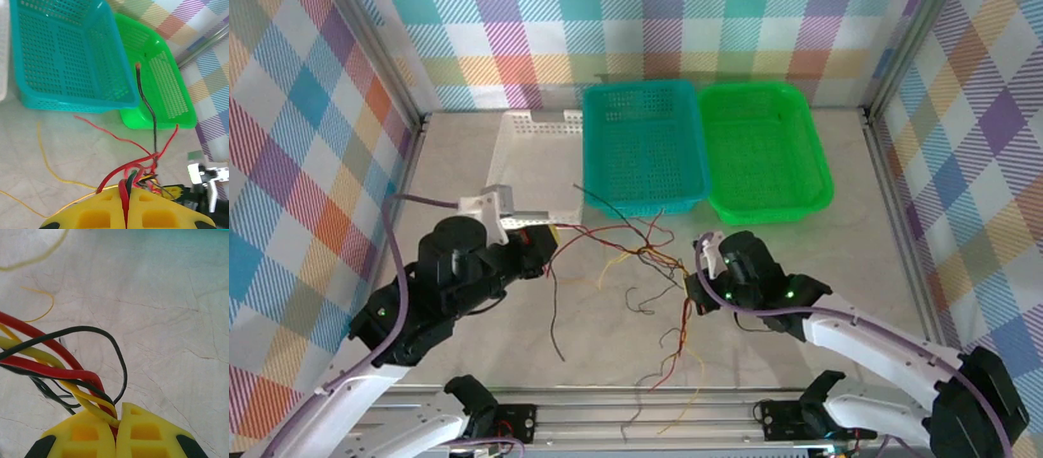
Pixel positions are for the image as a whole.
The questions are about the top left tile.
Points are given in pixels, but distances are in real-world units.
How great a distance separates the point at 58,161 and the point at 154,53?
53.5cm

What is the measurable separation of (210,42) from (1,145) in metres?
0.84

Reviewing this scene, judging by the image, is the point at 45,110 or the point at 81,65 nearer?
the point at 45,110

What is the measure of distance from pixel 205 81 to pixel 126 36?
16.08 inches

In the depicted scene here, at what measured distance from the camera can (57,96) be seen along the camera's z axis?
355mm

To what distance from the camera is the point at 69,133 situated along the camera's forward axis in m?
0.46

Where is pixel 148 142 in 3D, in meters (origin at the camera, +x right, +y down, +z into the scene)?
(0.099, 0.082, 0.601)

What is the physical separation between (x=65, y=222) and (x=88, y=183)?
0.39m

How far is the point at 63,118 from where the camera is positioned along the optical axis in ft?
1.53

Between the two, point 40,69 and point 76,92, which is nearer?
point 40,69

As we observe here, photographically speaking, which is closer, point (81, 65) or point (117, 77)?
point (117, 77)

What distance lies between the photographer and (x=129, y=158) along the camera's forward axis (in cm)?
52.9

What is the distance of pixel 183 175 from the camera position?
0.63 metres

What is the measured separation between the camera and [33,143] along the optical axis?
0.40 m

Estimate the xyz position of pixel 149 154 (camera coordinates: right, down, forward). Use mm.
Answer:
(99, 110, 578)

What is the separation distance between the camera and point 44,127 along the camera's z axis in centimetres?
43.0

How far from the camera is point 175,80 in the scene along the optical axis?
2.277 feet
